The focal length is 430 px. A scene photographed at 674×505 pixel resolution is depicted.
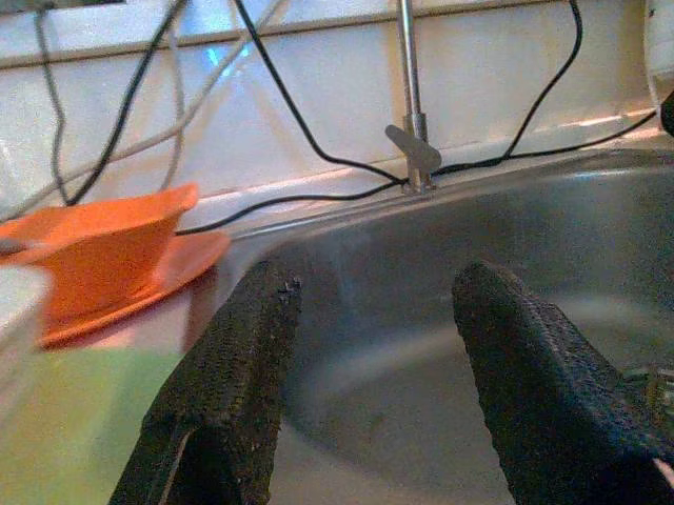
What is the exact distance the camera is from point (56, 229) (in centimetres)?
35.7

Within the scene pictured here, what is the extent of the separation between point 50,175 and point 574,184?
56.1 cm

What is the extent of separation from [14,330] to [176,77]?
0.39 m

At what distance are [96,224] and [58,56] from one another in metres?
0.18

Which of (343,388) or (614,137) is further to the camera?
(614,137)

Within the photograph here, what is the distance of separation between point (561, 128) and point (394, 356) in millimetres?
395

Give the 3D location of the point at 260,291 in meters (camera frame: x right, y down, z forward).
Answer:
(-0.016, 0.008, 0.085)

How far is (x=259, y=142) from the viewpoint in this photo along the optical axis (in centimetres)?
47.8

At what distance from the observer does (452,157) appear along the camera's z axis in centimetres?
54.8

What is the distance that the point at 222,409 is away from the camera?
0.195 feet

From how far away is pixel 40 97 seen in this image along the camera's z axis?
0.41 meters

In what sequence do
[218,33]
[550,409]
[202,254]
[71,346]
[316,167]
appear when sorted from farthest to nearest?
1. [316,167]
2. [218,33]
3. [202,254]
4. [71,346]
5. [550,409]

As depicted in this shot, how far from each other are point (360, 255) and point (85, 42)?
13.20 inches

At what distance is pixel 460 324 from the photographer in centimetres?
10.3

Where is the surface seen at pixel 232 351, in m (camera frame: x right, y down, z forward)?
(-0.018, 0.016, 0.068)

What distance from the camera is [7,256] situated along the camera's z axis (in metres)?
0.22

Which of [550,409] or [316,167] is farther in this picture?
[316,167]

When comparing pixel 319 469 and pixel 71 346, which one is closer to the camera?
pixel 319 469

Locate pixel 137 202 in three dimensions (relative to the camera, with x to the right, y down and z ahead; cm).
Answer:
(-18.2, -4.5, 37.5)

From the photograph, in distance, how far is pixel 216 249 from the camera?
1.122ft

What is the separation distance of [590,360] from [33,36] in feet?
1.66

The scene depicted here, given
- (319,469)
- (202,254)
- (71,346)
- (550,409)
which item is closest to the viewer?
(550,409)

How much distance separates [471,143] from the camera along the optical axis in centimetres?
55.8
